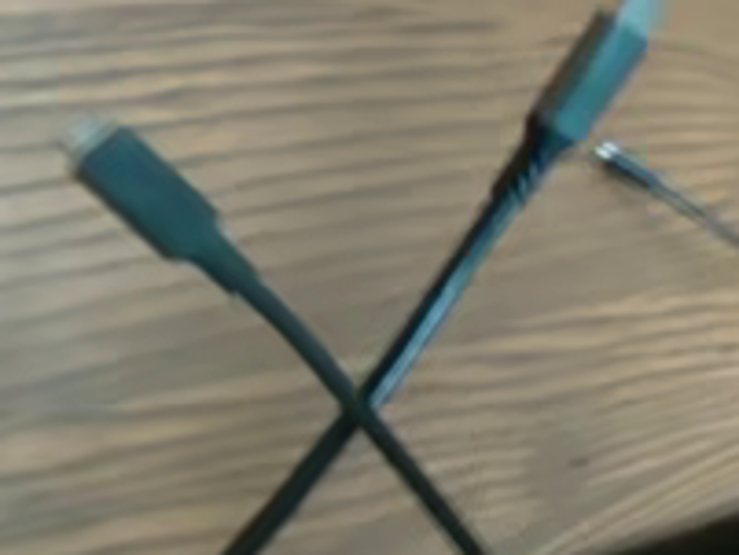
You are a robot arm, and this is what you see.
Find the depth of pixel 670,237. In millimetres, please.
I'd estimate 541 millimetres.

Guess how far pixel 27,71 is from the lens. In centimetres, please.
Looks like 33.6 centimetres.

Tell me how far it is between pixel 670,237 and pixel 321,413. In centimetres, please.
roughly 23.1 centimetres

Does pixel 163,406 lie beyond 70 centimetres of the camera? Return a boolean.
False

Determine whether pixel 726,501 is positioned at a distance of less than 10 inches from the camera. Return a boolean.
False

